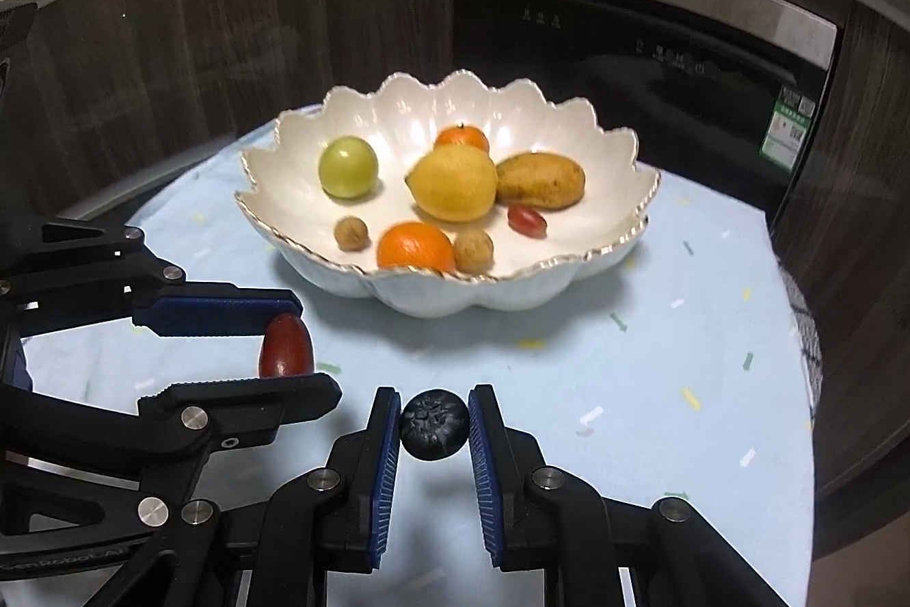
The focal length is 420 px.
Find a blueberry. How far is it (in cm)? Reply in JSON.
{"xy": [435, 417], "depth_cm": 11.4}
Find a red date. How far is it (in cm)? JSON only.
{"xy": [288, 346], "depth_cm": 12.9}
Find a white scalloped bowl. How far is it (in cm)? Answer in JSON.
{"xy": [401, 120], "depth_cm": 36.8}
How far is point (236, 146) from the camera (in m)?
0.404
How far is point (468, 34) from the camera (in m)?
0.626
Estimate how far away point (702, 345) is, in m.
0.222
